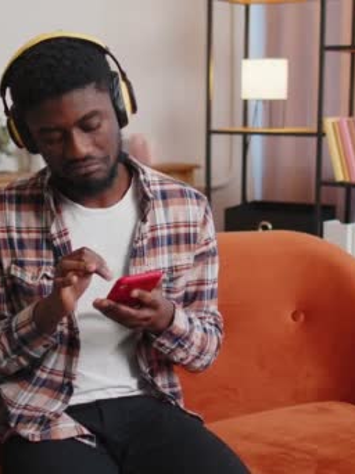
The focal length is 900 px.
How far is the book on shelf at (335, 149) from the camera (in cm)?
344.5
